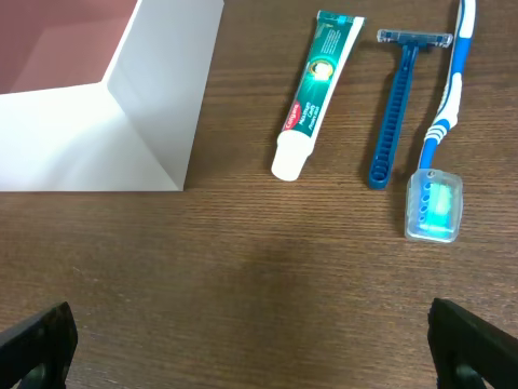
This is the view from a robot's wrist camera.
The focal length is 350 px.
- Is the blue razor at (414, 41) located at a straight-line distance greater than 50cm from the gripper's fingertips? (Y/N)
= N
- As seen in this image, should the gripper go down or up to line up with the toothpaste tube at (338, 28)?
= up
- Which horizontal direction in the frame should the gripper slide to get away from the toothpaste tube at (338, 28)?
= left
